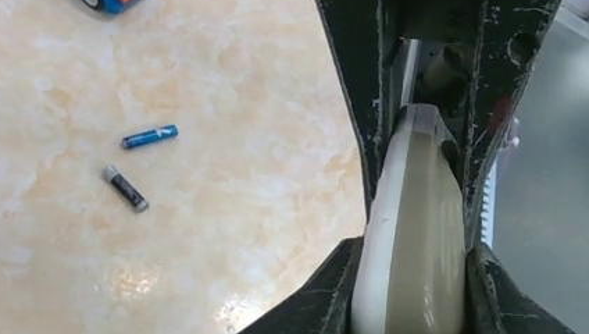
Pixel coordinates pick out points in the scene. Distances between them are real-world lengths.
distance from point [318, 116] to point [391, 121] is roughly 0.430 m
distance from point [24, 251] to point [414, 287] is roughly 0.411 m
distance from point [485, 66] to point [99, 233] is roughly 0.385 m
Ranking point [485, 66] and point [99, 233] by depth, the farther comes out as point [99, 233].
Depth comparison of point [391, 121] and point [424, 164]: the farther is point [391, 121].
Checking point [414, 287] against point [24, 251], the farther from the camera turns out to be point [24, 251].
